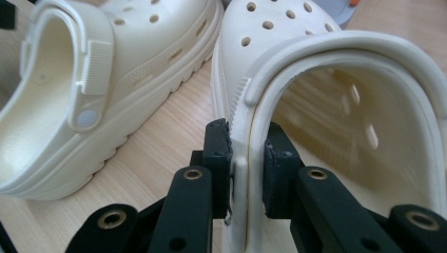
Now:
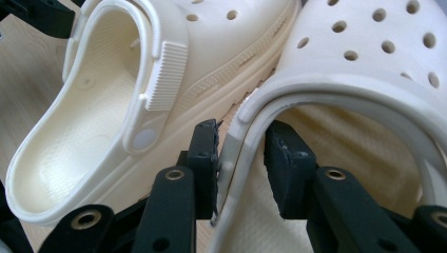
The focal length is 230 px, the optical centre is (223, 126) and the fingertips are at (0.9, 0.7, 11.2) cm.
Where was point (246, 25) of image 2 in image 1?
[167, 26]
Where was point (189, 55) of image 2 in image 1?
[115, 50]
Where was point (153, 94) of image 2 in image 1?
[86, 81]
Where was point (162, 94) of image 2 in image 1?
[95, 81]
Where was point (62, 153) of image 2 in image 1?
[24, 139]
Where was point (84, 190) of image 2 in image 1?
[39, 161]
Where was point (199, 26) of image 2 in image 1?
[125, 28]
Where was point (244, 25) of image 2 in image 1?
[165, 26]
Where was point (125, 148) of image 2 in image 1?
[71, 125]
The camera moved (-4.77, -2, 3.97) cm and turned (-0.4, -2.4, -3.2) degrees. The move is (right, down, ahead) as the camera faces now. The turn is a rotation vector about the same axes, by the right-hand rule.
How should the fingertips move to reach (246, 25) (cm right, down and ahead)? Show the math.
In image 1: (167, 26)
Lens distortion: small
Without the rotation = (167, 26) rotated by (0.4, 2.4, 3.2) degrees = (183, 22)
Parallax in x = 183 - 246 = -63 px
Pixels from centre = 183 - 223 = -40 px
Depth = (focal length * move right - pixels from centre * move ahead) / parallax = (230 * (-4.77) - (-40) * 3.97) / (-63) = (-1097.1 - (-158.8)) / (-63) = -938.3 / (-63) = 14.9 cm
Right of the camera = (x - centre x) * depth / focal length = (246 - 223) * 14.9 / 230 = 1.5 cm
Down from the camera = (y - centre y) * depth / focal length = (25 - 126) * 14.9 / 230 = -6.5 cm
From the fingertips = (right, down, depth) - fingertips = (1.5, -6.5, 14.9) - (0.9, 0.7, 11.2) = (0.6, -7.2, 3.7) cm
Between the fingers? no
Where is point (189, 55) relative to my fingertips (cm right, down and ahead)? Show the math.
In image 1: (115, 50)
Lens distortion: small
Without the rotation = (115, 50) rotated by (0.4, 2.4, 3.2) degrees = (131, 44)
Parallax in x = 131 - 189 = -58 px
Pixels from centre = 131 - 223 = -92 px
Depth = (focal length * move right - pixels from centre * move ahead) / parallax = (230 * (-4.77) - (-92) * 3.97) / (-58) = (-1097.1 - (-365.24)) / (-58) = -731.86 / (-58) = 12.6 cm
Right of the camera = (x - centre x) * depth / focal length = (189 - 223) * 12.6 / 230 = -1.9 cm
Down from the camera = (y - centre y) * depth / focal length = (55 - 126) * 12.6 / 230 = -3.9 cm
From the fingertips = (right, down, depth) - fingertips = (-1.9, -3.9, 12.6) - (0.9, 0.7, 11.2) = (-2.8, -4.6, 1.4) cm
Between the fingers? no
